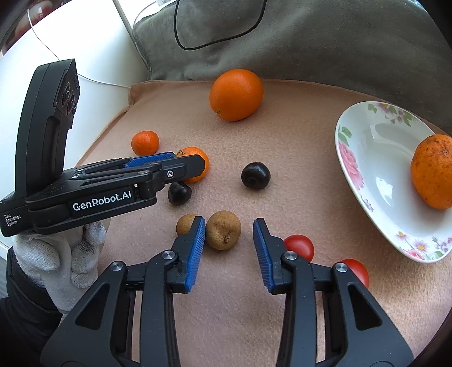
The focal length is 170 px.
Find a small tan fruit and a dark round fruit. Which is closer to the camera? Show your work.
Small tan fruit: at (223, 227), depth ≈ 11.9 cm
Dark round fruit: at (256, 174), depth ≈ 14.1 cm
Depths: 11.9 < 14.1
Closer to the camera: small tan fruit
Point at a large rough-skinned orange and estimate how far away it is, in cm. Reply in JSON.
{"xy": [236, 96], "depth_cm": 18.0}
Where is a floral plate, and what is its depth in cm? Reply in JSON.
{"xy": [369, 124], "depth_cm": 13.4}
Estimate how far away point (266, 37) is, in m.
0.171
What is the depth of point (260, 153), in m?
0.174
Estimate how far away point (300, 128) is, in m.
0.177
